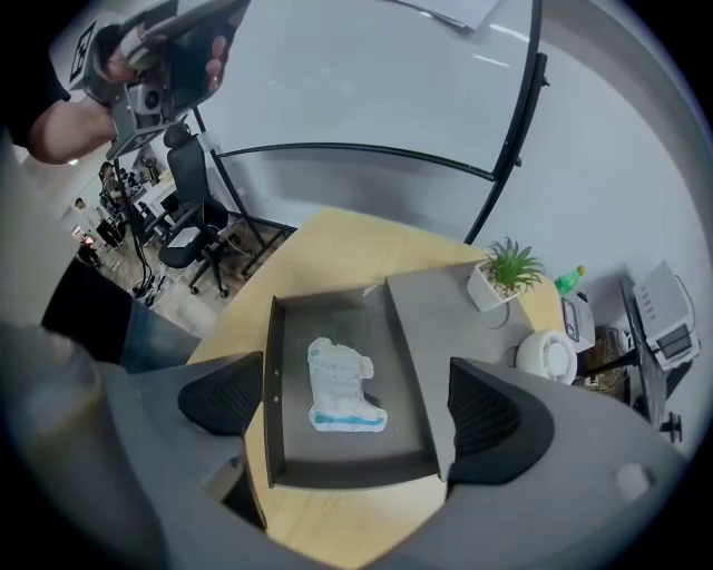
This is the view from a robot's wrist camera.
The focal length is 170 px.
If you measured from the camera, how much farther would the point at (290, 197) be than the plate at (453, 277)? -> Plate not visible.
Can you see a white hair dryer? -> No.
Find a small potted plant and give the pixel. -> (507, 274)
